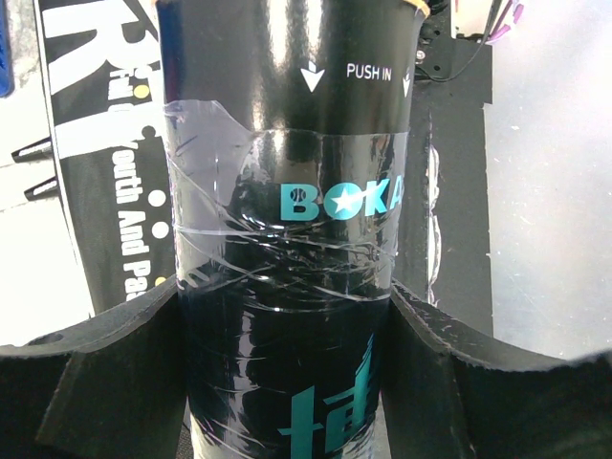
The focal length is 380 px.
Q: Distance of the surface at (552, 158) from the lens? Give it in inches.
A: ~13.6 inches
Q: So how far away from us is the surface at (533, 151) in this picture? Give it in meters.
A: ~0.345 meters
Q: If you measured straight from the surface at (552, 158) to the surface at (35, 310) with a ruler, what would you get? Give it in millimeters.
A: ~459 millimeters
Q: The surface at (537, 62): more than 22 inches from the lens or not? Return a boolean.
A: false
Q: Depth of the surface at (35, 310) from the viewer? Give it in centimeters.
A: ~28.5 centimeters
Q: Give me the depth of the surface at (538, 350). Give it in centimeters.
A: ~30.4 centimeters
